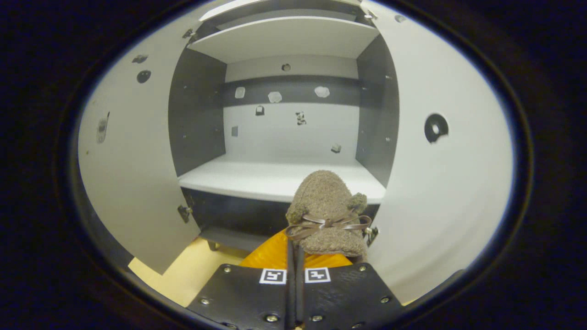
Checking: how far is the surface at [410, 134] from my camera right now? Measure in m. ~0.161 m
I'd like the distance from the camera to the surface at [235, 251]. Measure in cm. ~39.5 cm
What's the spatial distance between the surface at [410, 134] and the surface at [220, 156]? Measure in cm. ~54.7 cm
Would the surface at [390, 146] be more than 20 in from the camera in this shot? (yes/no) No
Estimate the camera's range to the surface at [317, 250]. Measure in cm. ~9.6 cm
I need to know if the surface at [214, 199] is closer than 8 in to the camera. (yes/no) No
